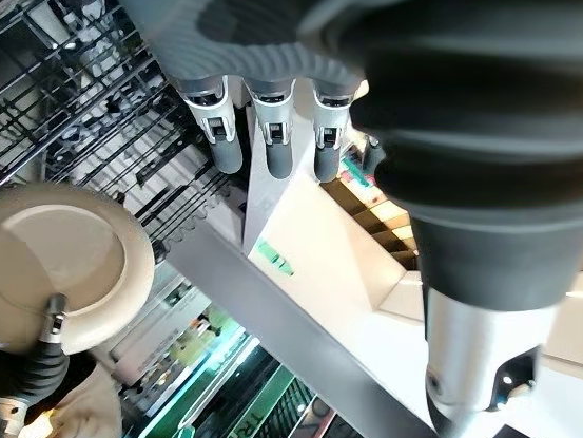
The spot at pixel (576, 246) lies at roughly 3 in from the camera.
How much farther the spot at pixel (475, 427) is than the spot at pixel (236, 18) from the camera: 1 in.
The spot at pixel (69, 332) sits 13 in from the camera.
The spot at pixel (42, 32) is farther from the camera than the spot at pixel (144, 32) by 12 in.
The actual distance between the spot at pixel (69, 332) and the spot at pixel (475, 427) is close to 14 in.
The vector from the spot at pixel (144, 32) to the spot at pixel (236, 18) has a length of 1 in.
